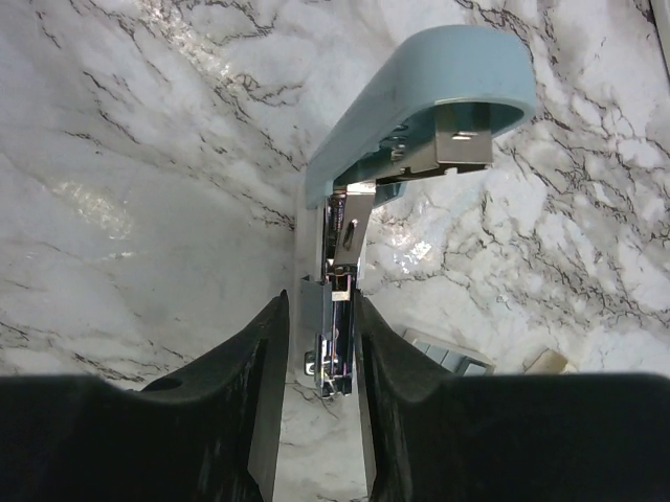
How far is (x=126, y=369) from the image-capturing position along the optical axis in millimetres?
183

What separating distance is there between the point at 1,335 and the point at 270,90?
148 millimetres

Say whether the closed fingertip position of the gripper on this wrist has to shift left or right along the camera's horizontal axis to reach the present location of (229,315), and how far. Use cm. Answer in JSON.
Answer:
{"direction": "left", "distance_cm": 4.4}

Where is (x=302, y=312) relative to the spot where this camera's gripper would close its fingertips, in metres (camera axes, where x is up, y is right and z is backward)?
(-0.007, -0.010, -0.035)

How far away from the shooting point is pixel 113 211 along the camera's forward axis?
164 mm

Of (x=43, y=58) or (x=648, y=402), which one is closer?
(x=648, y=402)

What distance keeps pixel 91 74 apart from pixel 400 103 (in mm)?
130

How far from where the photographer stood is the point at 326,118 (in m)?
0.18

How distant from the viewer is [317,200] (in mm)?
145

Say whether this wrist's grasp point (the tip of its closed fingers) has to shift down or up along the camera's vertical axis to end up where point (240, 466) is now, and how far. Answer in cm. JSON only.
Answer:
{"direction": "down", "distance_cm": 2.0}

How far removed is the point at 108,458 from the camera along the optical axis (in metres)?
0.04

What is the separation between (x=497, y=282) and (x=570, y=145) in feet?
0.27

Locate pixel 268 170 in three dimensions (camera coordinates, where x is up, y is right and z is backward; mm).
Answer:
(35, -30, -177)

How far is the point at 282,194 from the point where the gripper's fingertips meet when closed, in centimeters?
5.9

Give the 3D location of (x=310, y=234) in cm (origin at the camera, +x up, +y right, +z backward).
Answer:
(0.8, -1.1, -17.1)

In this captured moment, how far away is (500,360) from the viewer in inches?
9.67

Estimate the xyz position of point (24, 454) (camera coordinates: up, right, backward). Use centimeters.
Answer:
(-1.5, -2.4, -3.1)

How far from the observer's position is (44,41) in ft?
0.47

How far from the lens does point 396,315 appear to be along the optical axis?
0.21 m

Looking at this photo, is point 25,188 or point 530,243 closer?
point 25,188

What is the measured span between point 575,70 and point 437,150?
177mm

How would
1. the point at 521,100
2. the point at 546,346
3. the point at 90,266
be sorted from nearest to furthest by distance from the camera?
the point at 521,100
the point at 90,266
the point at 546,346

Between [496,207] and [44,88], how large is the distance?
20.4 centimetres

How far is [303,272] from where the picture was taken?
0.603 feet

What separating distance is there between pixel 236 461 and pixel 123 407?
39 mm

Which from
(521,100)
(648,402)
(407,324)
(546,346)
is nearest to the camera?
(648,402)

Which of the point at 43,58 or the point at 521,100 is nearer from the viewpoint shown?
the point at 521,100
